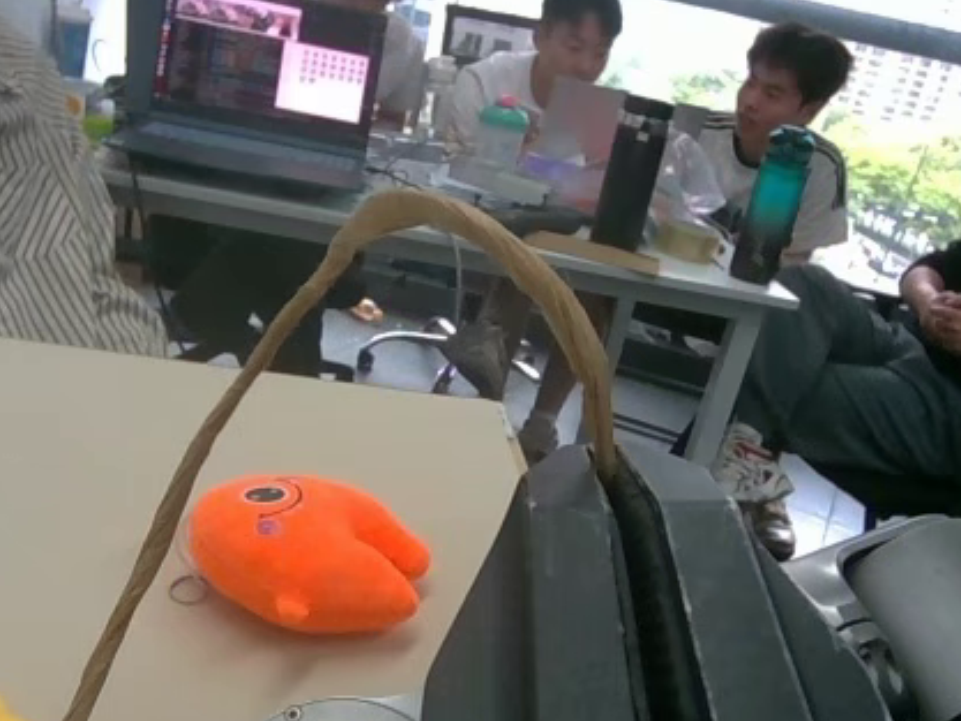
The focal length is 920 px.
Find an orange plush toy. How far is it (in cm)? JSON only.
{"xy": [305, 551], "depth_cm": 41.2}
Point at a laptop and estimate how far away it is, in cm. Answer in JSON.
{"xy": [284, 56], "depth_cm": 138.2}
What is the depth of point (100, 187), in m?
1.204
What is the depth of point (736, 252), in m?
1.269
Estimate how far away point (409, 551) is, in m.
0.471
